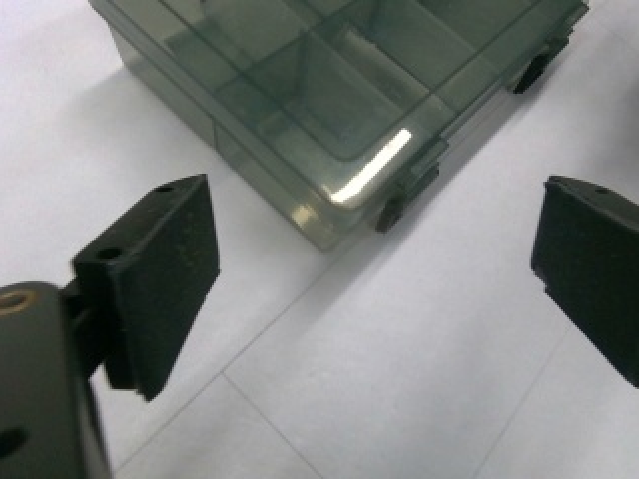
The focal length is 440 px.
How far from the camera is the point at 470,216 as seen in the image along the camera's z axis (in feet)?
0.639

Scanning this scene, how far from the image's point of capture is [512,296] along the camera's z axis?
183 mm

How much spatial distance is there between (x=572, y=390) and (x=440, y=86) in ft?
0.438

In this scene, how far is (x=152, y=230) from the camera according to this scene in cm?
7.8

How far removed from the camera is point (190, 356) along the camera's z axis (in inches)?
6.15

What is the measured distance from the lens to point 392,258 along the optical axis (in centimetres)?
18.1

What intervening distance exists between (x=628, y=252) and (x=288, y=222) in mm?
127

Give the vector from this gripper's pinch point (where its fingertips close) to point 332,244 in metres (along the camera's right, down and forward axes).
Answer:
(-0.006, 0.007, 0.063)

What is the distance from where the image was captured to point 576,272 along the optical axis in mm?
90

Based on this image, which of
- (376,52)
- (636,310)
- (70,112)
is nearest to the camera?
(636,310)

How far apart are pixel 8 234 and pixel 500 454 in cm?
19.8

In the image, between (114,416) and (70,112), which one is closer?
(114,416)

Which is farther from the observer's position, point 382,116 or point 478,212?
point 478,212

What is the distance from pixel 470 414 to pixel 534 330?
0.154 ft

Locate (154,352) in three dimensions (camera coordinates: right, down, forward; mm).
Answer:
(-29, 20, 78)

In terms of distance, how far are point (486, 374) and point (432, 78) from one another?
11.7cm

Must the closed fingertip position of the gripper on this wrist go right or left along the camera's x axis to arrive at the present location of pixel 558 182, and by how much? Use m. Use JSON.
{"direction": "right", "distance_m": 0.043}

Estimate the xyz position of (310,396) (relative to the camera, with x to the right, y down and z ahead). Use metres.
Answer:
(-0.003, 0.056, 0.156)

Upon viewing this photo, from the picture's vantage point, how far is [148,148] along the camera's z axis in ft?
0.607

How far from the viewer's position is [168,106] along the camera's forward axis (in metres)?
0.192

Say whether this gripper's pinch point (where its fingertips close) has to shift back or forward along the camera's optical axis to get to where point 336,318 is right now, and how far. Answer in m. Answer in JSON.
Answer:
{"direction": "forward", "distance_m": 0.061}

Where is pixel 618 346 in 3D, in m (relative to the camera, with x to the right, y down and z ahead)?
(0.057, 0.020, 0.079)

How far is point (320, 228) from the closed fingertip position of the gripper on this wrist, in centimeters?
5.7

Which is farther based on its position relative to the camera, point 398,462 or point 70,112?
point 70,112

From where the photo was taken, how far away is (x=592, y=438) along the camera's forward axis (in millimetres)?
164

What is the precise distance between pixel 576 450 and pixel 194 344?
15.1 cm

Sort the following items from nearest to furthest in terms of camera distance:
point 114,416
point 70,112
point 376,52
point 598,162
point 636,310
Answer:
point 636,310
point 114,416
point 376,52
point 70,112
point 598,162
